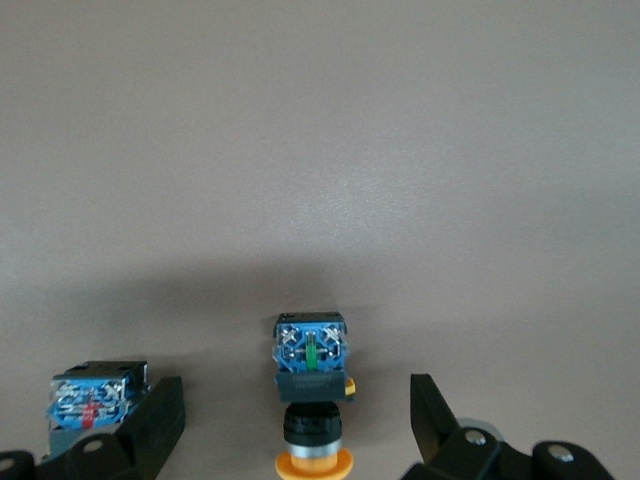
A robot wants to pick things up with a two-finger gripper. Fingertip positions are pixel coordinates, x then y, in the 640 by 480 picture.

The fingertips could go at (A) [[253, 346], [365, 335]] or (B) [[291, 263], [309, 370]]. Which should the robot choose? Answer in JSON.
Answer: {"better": "A", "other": "finger_hits_object"}

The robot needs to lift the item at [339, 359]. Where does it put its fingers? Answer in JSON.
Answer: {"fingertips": [[255, 354], [364, 347]]}

